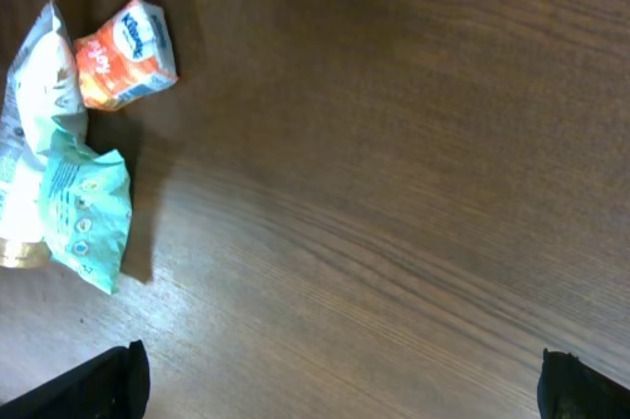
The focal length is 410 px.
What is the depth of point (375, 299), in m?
0.262
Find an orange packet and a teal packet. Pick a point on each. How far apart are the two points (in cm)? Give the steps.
Orange packet: pixel (124, 55), depth ~ 27.9 cm
Teal packet: pixel (84, 202), depth ~ 29.4 cm
Difference in the image plane ~ 10.7 cm
Depth difference = 29.4 - 27.9 = 1.5 cm
Total distance = sqrt(difference in the image plane**2 + depth difference**2) = sqrt(10.7**2 + 1.5**2) = 10.8 cm
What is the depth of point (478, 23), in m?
0.223
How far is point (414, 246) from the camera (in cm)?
24.9
